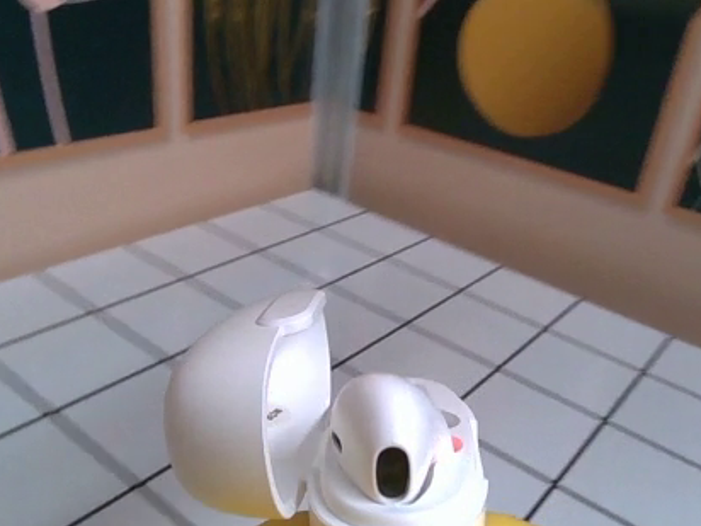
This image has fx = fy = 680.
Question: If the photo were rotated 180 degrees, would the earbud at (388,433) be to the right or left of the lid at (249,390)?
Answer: Left.

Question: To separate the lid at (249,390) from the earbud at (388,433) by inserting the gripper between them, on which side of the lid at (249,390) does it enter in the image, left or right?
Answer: Right.

